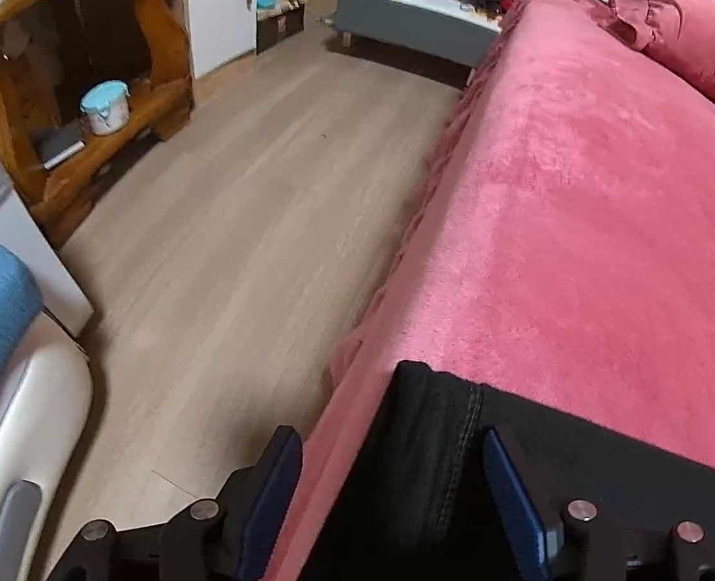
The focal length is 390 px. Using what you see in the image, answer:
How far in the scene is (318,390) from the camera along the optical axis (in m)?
0.583

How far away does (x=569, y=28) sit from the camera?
460mm

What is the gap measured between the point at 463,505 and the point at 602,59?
543 millimetres

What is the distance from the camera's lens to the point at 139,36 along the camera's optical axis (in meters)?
0.685

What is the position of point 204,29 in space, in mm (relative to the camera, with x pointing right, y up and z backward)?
(-418, 702, -823)

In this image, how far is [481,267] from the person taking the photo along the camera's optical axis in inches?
6.51

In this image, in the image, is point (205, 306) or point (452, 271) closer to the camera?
point (452, 271)

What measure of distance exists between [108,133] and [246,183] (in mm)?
344

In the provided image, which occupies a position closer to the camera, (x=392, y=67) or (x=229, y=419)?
(x=229, y=419)

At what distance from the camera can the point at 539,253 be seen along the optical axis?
16.7 centimetres

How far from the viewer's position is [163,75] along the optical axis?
0.771 metres

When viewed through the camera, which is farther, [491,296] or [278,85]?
[278,85]

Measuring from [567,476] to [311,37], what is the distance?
162.4cm

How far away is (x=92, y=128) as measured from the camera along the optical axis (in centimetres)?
64.6

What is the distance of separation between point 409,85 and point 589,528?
1290 millimetres

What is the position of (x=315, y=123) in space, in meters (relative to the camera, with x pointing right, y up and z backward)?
(-0.116, 0.437, -0.963)

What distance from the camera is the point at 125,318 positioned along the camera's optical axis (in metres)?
0.613

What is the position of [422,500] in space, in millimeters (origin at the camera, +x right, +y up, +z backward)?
(19, -62, -104)

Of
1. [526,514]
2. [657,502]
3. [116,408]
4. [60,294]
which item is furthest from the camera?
[116,408]

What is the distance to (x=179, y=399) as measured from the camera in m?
0.550

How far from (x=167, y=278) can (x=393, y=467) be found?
2.184 ft

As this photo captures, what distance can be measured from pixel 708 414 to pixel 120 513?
0.670 metres

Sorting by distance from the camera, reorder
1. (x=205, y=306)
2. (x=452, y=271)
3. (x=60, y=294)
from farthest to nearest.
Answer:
(x=205, y=306) > (x=60, y=294) > (x=452, y=271)
